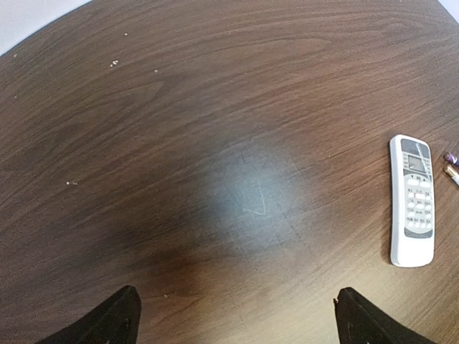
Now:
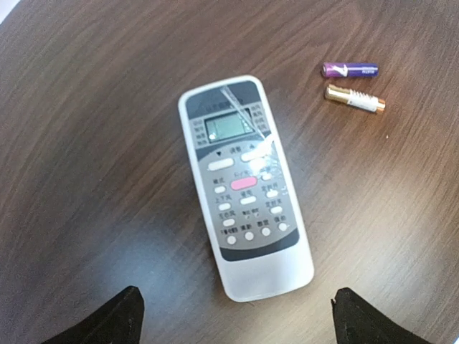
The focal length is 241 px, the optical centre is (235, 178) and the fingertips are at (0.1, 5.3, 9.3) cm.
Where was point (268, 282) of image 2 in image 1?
[417, 255]
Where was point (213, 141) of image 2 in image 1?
[410, 168]
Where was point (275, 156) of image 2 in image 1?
[430, 189]
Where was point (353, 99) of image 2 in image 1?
[456, 176]
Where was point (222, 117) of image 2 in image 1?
[415, 158]
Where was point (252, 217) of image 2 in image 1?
[419, 216]
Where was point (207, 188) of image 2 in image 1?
[405, 192]
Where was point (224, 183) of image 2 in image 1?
[412, 193]
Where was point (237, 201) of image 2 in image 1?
[415, 204]
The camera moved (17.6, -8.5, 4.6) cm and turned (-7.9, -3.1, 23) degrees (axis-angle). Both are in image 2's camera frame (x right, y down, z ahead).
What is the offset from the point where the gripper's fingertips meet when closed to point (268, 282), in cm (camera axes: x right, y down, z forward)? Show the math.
Same point in image 1: (417, 255)
Lens distortion: too large to triangulate
Estimated depth ≈ 12.8 cm
Right of the camera ≈ 1.9 cm
Down from the camera ≈ 5.9 cm
From the fingertips = (right, down, depth) − fingertips = (1.9, 5.9, 12.8) − (0.1, 5.3, 9.3) = (1.8, 0.6, 3.5) cm
Is that point where the fingertips would close? no
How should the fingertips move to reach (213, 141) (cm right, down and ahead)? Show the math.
Same point in image 1: (410, 168)
Lens distortion: too large to triangulate
Estimated depth ≈ 13.7 cm
Right of the camera = (x − centre x) × depth ÷ focal length = (213 − 235) × 13.7 ÷ 241 = -1.3 cm
Down from the camera = (y − centre y) × depth ÷ focal length = (141 − 178) × 13.7 ÷ 241 = -2.1 cm
From the fingertips = (right, down, depth) − fingertips = (-1.3, -2.1, 13.7) − (0.1, 5.3, 9.3) = (-1.4, -7.4, 4.4) cm
Is that point where the fingertips would close? no
